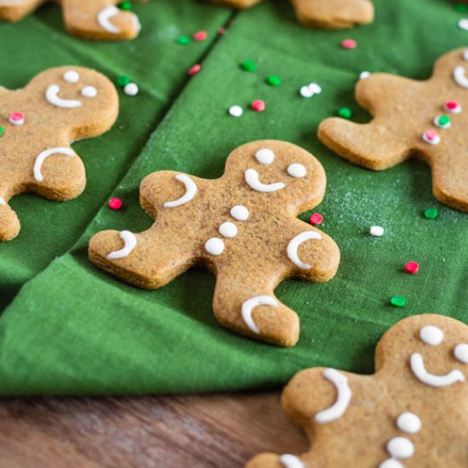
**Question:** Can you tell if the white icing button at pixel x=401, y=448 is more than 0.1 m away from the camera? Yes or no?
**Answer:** yes

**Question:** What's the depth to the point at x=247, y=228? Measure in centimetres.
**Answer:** Close to 35.4 cm.

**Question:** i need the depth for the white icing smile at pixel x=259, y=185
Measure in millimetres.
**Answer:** Maybe 364 mm.

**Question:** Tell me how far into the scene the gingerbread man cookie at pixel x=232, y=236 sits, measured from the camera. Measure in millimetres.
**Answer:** Close to 351 mm.

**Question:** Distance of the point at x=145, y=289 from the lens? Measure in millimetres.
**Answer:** I'd say 348 mm.

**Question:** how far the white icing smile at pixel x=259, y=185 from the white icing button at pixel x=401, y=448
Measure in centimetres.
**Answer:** 10.2 cm

